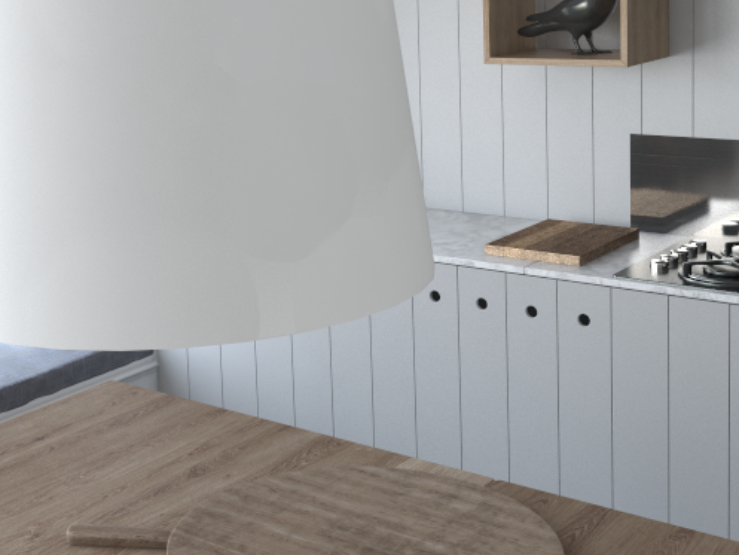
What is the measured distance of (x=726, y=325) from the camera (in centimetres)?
353

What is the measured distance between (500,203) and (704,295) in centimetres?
104

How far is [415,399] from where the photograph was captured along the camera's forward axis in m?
4.12

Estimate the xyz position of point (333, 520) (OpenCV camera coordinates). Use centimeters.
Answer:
(-6, 38, 218)

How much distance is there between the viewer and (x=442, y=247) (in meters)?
4.05

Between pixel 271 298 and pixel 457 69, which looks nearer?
pixel 271 298

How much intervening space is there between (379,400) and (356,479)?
6.09 ft

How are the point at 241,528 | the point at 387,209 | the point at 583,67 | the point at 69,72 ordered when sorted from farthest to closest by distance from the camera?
the point at 583,67, the point at 241,528, the point at 387,209, the point at 69,72

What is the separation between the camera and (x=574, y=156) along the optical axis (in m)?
4.27

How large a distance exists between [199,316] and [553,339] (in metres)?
2.90

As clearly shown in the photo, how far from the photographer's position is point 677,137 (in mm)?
4071

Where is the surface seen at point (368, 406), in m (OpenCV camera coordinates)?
(-0.01, 0.40, 4.22)

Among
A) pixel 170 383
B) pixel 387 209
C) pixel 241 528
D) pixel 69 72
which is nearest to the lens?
pixel 69 72

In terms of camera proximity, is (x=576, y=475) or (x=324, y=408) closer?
(x=576, y=475)

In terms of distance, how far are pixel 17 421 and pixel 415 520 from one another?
2.98 feet

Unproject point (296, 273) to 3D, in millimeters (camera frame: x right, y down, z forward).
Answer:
(-54, -3, 998)

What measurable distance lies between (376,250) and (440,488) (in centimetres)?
131

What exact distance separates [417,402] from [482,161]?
33.9 inches

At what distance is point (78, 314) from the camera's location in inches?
38.4

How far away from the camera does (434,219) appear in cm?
443

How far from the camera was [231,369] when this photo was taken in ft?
14.8

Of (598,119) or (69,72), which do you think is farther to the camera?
(598,119)

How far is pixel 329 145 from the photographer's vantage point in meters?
1.01
